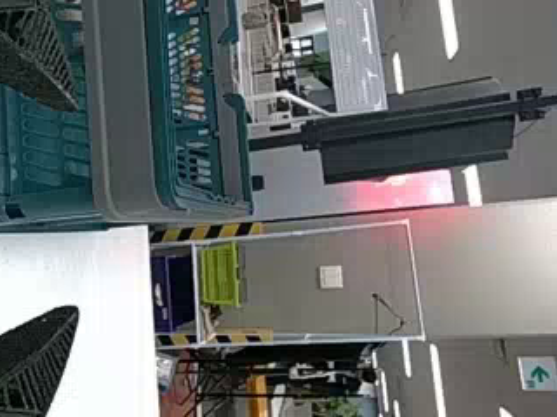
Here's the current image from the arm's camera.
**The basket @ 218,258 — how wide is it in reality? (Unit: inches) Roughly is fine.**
approximately 8 in

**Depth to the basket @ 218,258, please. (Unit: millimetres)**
approximately 2024 mm

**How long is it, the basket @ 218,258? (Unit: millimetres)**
approximately 311 mm

